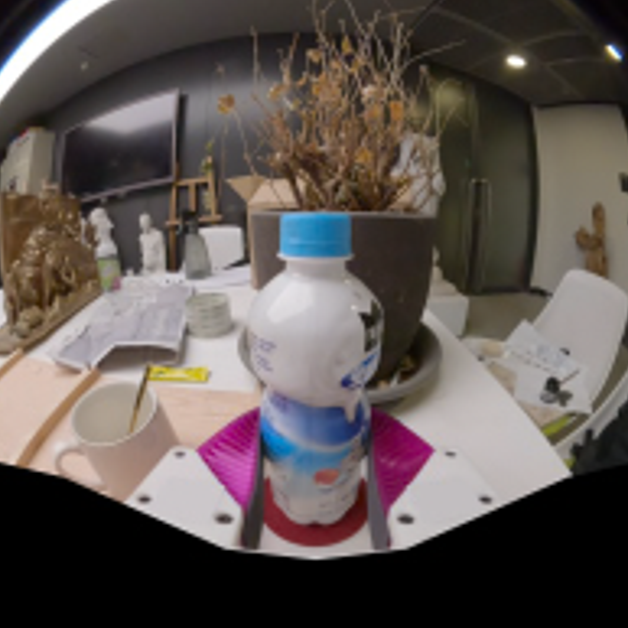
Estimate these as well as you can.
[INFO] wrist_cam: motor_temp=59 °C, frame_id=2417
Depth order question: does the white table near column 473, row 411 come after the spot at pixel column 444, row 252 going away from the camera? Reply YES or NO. NO
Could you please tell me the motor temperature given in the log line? 59 °C
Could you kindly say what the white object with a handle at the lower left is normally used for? It is a mug, normally used for holding drinks.
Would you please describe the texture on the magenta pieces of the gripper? The magenta pieces have a ridged texture of fine parallel lines.
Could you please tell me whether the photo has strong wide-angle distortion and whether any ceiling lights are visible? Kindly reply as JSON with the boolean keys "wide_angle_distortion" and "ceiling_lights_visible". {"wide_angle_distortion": true, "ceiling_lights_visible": true}
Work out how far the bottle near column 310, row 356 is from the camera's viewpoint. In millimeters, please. About 94 millimetres
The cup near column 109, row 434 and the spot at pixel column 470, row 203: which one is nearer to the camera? The cup near column 109, row 434
